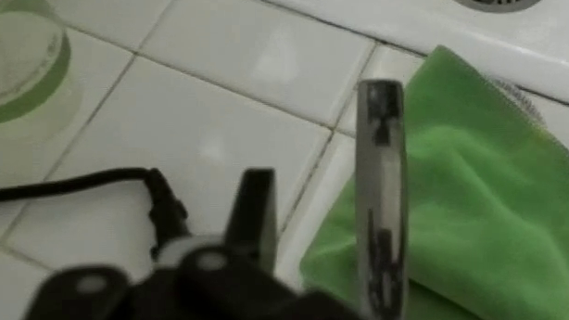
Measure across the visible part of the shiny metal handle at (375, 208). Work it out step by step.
Physical span ≈ 1.2 cm
Endpoints: (355, 209), (405, 208)
Span in pixels = sqrt((405 - 355)^2 + (209 - 208)^2) = 50 px
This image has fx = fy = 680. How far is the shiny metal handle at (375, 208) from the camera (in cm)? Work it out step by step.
Depth = focal length * physical span / span in pixels = 680 * 1.2 / 50 = 16.3 cm
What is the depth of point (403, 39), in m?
0.35
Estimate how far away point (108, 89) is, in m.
0.34
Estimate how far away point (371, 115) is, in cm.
15.9
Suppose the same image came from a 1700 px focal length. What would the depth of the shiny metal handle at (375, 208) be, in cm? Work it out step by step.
Depth = focal length * physical span / span in pixels = 1700 * 1.2 / 50 = 40.8 cm
